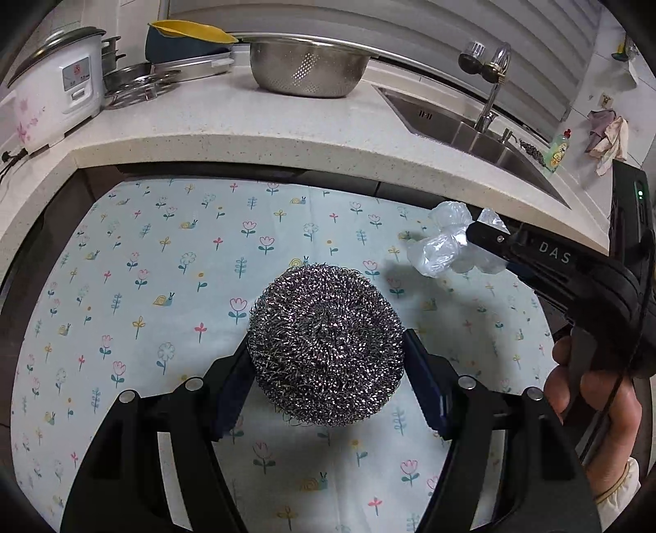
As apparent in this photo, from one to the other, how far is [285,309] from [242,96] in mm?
428

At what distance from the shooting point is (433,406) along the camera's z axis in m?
0.069

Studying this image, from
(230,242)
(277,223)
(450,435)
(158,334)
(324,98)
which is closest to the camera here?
(450,435)

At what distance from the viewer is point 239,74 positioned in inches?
19.18

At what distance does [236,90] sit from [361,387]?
20.56 inches

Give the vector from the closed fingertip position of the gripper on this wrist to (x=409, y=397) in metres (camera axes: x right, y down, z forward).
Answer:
(0.066, 0.072, 0.048)

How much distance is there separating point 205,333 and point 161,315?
48 mm

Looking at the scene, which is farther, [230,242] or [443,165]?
[443,165]

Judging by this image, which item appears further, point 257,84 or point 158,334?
point 257,84

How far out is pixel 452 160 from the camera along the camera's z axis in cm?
33.5

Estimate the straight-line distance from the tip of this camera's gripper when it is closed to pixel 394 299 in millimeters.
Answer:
124

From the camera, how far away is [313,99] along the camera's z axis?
15.12 inches

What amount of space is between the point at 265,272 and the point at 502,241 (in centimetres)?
20.1

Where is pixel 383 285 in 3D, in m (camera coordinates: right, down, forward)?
(0.054, 0.019, 0.245)

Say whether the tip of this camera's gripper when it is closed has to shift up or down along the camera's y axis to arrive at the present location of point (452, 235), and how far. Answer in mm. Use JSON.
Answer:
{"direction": "up", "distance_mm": 61}

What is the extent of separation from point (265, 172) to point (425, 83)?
72.5 centimetres

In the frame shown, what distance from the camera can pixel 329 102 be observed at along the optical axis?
0.387 meters

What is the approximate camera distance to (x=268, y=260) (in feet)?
0.788

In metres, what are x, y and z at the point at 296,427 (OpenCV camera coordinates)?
(-0.023, 0.114, 0.152)

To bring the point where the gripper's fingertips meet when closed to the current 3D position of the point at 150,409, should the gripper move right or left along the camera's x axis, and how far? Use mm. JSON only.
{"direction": "left", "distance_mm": 60}

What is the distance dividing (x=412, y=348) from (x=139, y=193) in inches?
14.75

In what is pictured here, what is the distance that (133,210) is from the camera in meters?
0.251

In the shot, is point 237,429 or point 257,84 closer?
point 237,429

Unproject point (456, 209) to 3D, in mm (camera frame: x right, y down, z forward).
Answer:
(128, -57, 226)

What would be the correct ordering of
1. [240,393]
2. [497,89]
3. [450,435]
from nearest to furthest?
[450,435] → [240,393] → [497,89]

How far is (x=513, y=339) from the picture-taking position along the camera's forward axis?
0.231 m

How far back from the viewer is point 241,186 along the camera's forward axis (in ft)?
0.998
